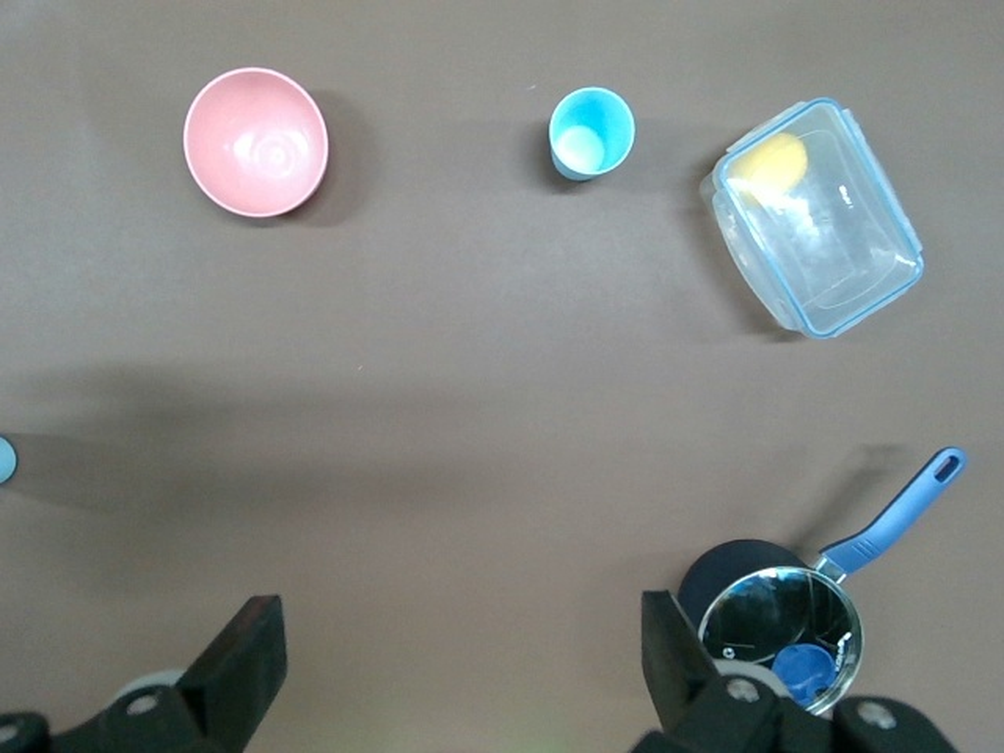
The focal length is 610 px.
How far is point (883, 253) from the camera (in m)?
0.59
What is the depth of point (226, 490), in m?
0.66
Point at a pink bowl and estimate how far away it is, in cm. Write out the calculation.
Position in the image: (256, 137)
Opposite edges: (255, 68), (255, 217)
Size in the image = 217 - 68 = 149 px
True size: about 13.6 cm
Depth = focal length * true size / size in the image = 610 * 13.6 / 149 = 55.7 cm
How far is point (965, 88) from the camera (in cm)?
61.5
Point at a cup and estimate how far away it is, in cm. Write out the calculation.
Position in the image: (590, 132)
Opposite edges: (549, 133), (634, 133)
Size in the image = 634 - 549 = 85 px
True size: about 8.0 cm
Depth = focal length * true size / size in the image = 610 * 8.0 / 85 = 57.4 cm
